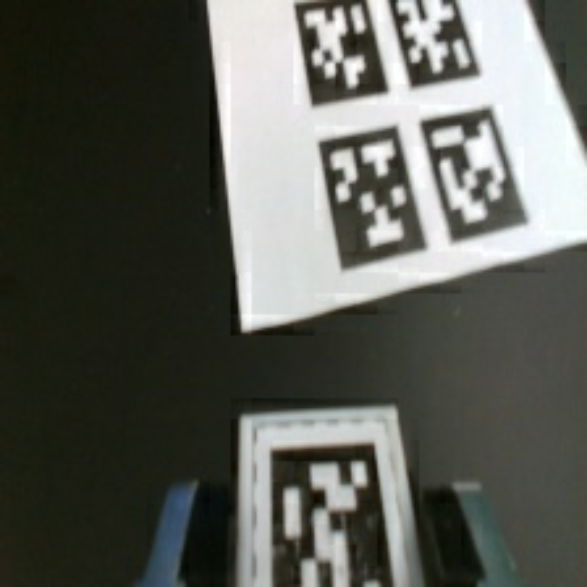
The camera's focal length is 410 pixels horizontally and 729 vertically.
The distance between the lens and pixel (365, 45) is 0.253 m.
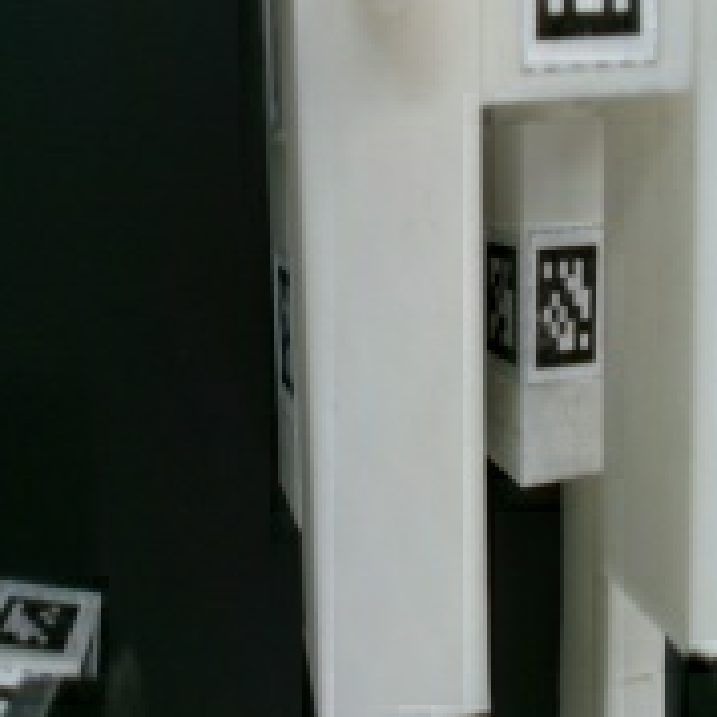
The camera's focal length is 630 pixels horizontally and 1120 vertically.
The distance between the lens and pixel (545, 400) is 0.186 m.
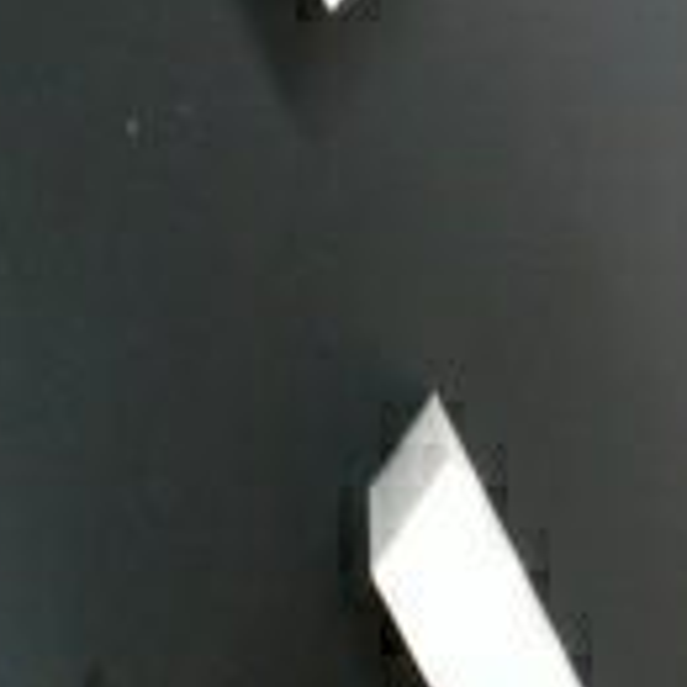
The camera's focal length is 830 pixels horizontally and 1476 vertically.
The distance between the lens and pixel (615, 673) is 0.202 m.
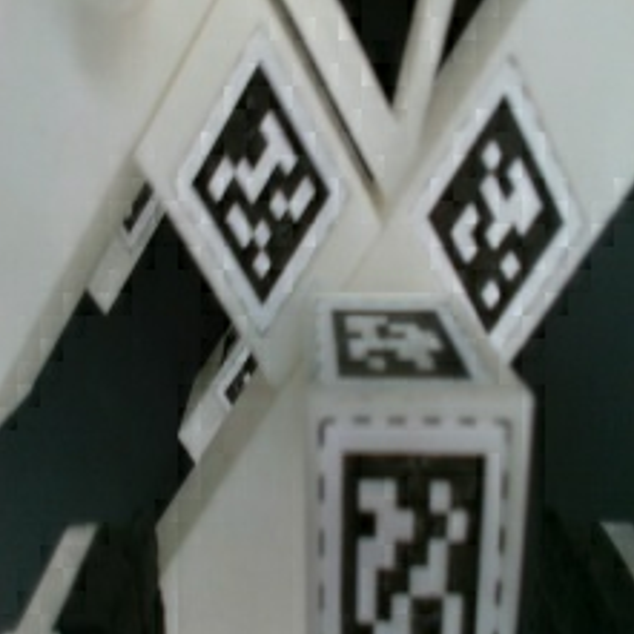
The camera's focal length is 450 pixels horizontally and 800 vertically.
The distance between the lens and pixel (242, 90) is 0.086 m.
